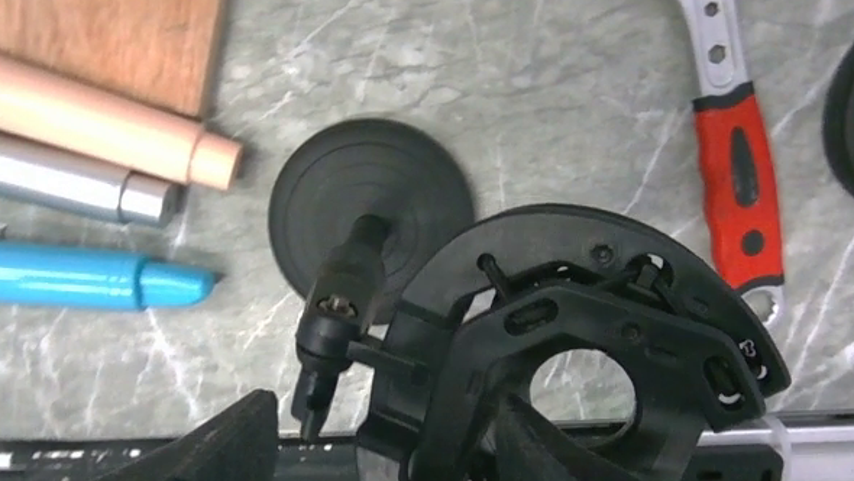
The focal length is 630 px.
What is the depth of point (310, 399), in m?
0.17
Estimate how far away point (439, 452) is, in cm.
13.6
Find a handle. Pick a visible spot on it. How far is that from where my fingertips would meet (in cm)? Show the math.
Where the fingertips would meet: at (382, 402), depth ≈ 14.9 cm
Handle: at (734, 144), depth ≈ 31.1 cm
Forward = object depth - fingertip depth = 31.1 - 14.9 = 16.2 cm
Right of the fingertips ≈ 16.9 cm
Down from the fingertips ≈ -10.8 cm
Distance = √(forward² + right² + down²) = √(16.2² + 16.9² + (-10.8)²) = 25.8 cm
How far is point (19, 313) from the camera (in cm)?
36.3
